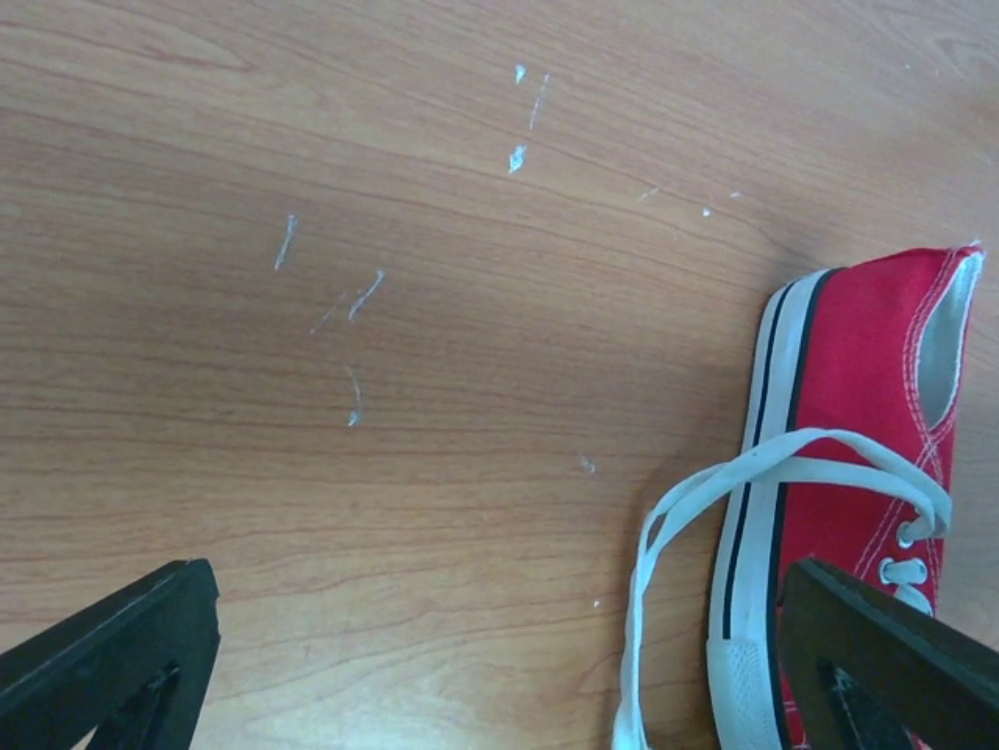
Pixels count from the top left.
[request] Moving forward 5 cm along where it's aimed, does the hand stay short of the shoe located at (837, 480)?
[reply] yes
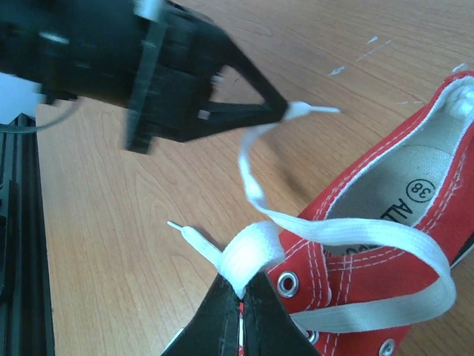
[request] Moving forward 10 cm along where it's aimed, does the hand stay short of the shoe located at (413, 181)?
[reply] no
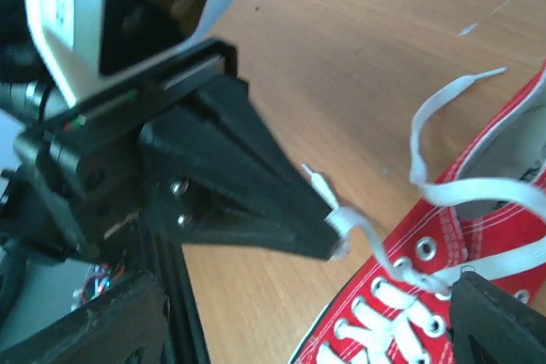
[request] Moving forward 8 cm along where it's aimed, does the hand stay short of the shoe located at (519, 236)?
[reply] no
